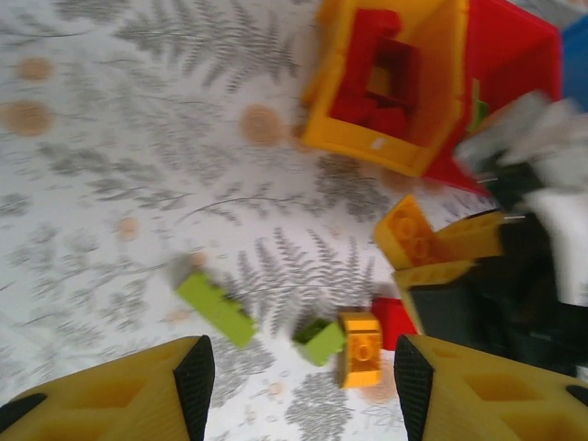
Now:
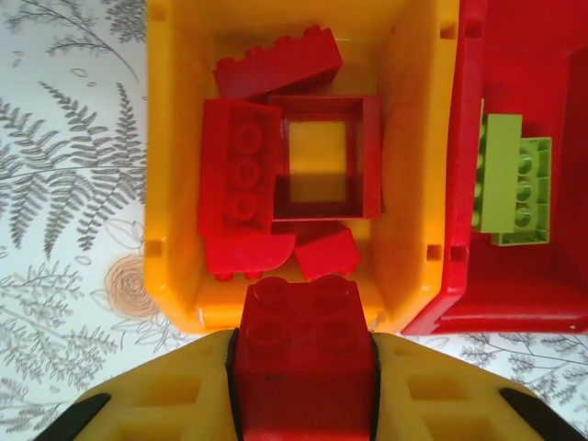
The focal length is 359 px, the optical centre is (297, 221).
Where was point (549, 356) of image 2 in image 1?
hidden
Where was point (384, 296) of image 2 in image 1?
[420, 145]
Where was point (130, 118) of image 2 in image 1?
[275, 30]
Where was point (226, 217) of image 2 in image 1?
[348, 75]
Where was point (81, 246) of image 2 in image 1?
[230, 89]
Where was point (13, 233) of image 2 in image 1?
[187, 68]
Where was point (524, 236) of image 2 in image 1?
hidden
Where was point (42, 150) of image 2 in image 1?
[219, 27]
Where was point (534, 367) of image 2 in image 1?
hidden
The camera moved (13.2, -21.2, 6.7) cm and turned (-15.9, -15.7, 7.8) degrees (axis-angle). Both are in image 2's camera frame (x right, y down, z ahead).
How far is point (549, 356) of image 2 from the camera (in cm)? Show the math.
Same point in image 1: hidden, so can't triangulate
Depth ≈ 24.1 cm
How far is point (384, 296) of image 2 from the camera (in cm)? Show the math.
Same point in image 1: (420, 145)
Lens distortion: small
With the camera's turn undone = (420, 145) rotated by (15.9, 15.7, -7.8) degrees = (547, -21)
Parallax in y = -21 - 296 = -317 px
Pixels from centre = -21 - 221 = -242 px
Depth = (focal length · move down - pixels from centre · move ahead) / parallax = (359 · (-21.2) - (-242) · 6.7) / (-317) = (-7610.8 - (-1621.4)) / (-317) = -5989.4 / (-317) = 18.9 cm
